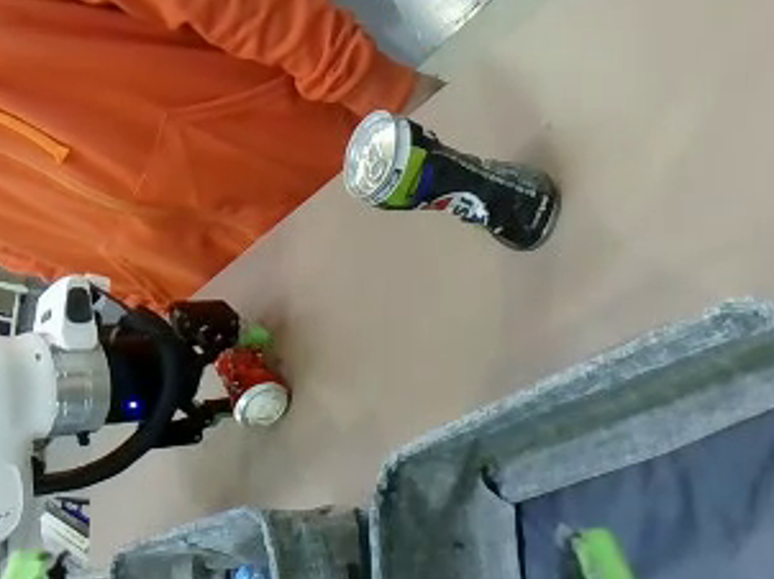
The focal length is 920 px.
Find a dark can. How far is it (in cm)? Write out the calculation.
Location: (449, 183)
Edges: (347, 146), (555, 225)
Apparent size = sqrt((555 - 347)^2 + (225 - 146)^2) = 222 px
Physical size: about 14.3 cm
Distance from the camera = focal length * physical size / apparent size = 920 * 14.3 / 222 = 59.3 cm
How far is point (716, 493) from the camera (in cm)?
41.6
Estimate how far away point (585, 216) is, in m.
0.548
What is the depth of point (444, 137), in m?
0.697
